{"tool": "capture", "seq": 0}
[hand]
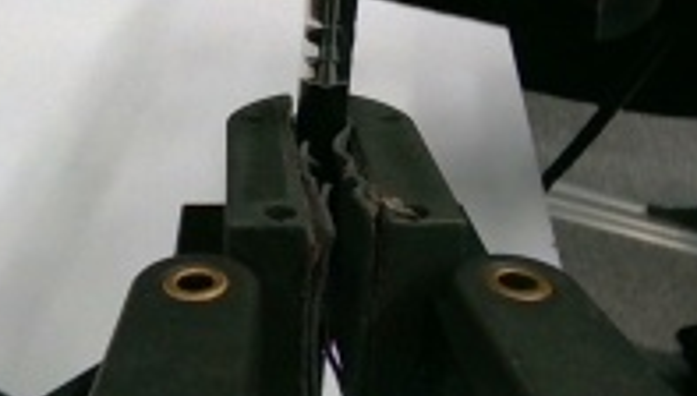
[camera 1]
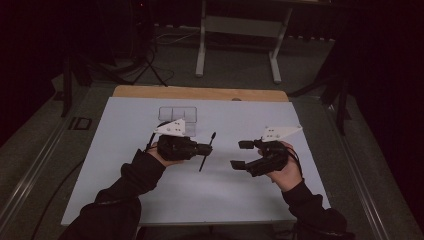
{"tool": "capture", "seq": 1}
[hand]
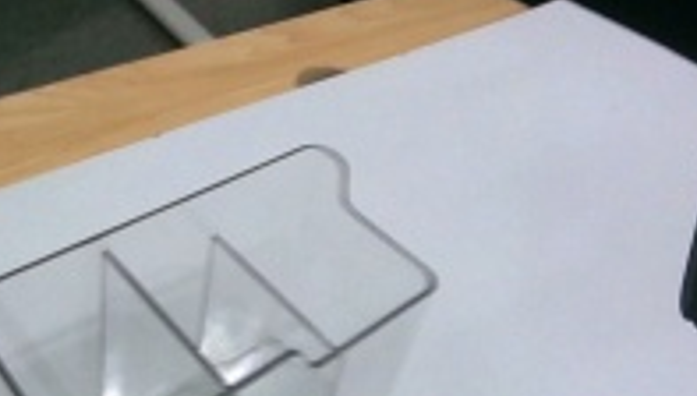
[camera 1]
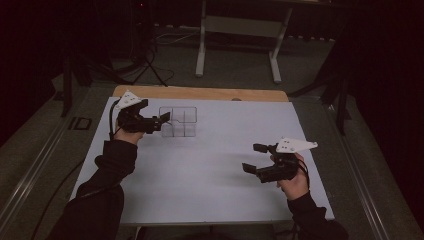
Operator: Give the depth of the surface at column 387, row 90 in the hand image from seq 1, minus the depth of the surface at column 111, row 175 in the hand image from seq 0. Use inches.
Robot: 6.1 inches
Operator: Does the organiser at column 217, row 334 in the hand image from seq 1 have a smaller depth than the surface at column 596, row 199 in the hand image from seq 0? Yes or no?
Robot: Yes
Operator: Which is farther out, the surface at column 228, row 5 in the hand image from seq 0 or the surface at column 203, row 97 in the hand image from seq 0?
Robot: The surface at column 228, row 5 in the hand image from seq 0
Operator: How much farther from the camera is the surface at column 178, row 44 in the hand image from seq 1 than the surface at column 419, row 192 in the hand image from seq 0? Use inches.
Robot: 61.3 inches
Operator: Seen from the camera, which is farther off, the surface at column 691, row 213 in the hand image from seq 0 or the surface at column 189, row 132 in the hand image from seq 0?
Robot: The surface at column 691, row 213 in the hand image from seq 0
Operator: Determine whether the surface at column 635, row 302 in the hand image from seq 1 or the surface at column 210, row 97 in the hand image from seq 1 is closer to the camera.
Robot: The surface at column 635, row 302 in the hand image from seq 1
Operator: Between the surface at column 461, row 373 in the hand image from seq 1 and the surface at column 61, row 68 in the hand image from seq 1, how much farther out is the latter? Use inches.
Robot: 46.5 inches
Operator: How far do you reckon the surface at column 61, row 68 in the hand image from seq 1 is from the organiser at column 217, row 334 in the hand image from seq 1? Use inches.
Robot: 55.6 inches
